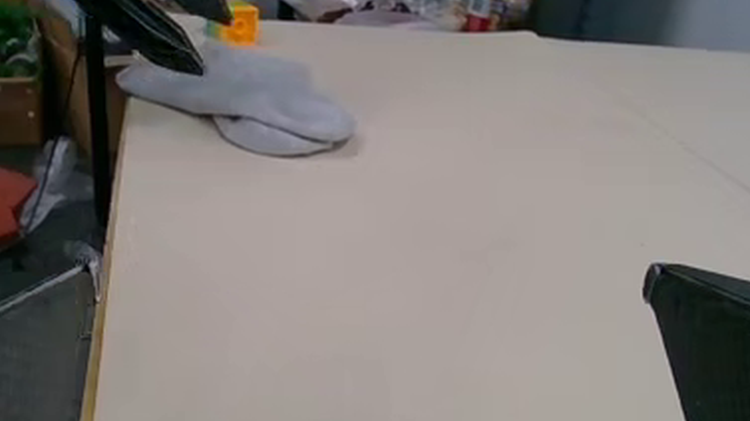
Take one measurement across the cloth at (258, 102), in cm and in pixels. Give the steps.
Actual size: about 14.8 cm
Edge pixels: (130, 69), (354, 127)
Apparent size = sqrt((354 - 130)^2 + (127 - 69)^2) = 231 px
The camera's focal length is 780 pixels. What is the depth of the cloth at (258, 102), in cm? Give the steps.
Depth = focal length * actual size / apparent size = 780 * 14.8 / 231 = 50.0 cm
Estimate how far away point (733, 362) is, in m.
0.083
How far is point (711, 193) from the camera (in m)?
0.472
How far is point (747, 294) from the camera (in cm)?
8.4
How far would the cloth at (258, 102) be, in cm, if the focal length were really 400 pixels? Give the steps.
Depth = focal length * actual size / apparent size = 400 * 14.8 / 231 = 25.6 cm
